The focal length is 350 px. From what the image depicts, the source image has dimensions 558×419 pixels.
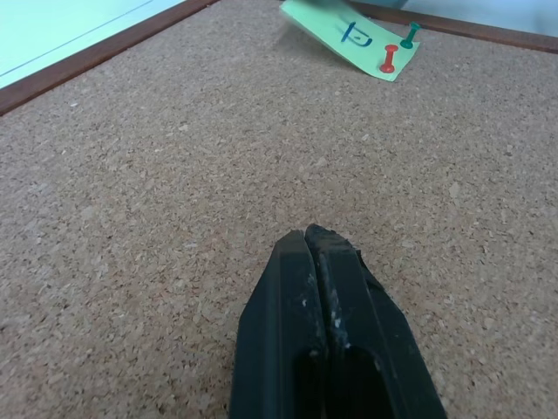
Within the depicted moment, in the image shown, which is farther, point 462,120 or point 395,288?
point 462,120

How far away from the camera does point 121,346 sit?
0.088m

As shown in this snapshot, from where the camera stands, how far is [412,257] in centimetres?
10.6

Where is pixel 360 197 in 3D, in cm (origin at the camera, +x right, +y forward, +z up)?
(2.8, 12.2, 0.5)

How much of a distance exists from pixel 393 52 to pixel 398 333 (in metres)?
0.174

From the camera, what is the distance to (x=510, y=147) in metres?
0.141

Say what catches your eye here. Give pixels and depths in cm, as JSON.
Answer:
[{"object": "green pushpin", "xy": [410, 35], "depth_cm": 20.3}, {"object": "red pushpin", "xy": [388, 60], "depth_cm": 18.7}]

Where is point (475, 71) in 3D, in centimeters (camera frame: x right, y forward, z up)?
(10.6, 18.6, 7.7)

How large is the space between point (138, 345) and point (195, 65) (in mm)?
149

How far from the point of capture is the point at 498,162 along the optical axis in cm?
13.4

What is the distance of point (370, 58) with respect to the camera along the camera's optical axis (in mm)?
189

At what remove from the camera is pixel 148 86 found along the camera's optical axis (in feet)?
0.560

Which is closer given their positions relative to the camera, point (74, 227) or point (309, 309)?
point (309, 309)

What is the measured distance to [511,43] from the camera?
212mm

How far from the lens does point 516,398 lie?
81 mm

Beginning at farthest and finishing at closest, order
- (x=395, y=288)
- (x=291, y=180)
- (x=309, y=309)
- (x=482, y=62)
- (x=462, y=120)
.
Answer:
(x=482, y=62) → (x=462, y=120) → (x=291, y=180) → (x=395, y=288) → (x=309, y=309)

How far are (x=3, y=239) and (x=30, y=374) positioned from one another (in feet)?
0.162

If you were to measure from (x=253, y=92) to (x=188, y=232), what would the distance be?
3.42 inches
